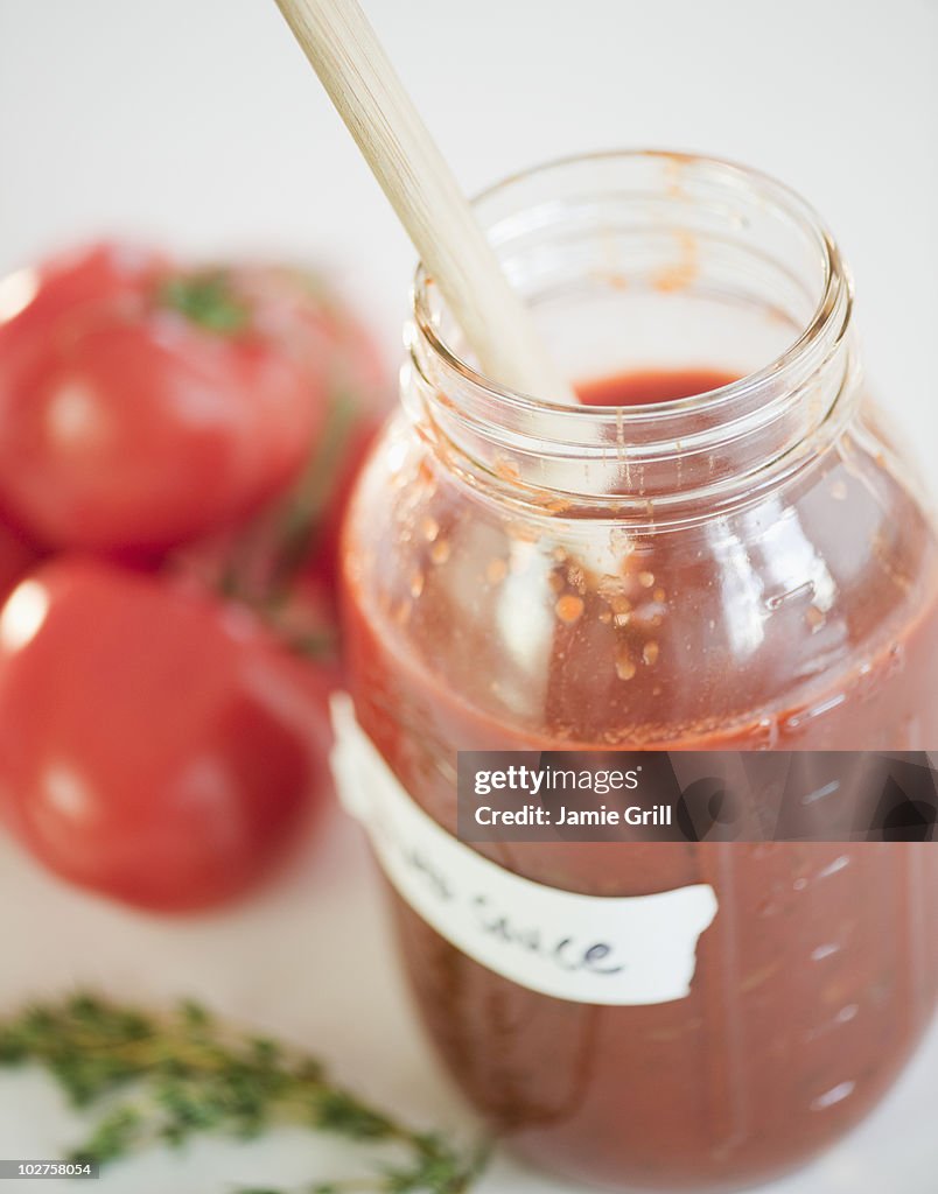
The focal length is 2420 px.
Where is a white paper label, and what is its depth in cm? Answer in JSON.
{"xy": [519, 904], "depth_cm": 38.3}
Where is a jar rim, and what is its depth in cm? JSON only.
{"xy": [695, 402], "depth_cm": 34.4}
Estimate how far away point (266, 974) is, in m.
0.489
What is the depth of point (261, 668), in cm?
48.7
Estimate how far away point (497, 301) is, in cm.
35.6
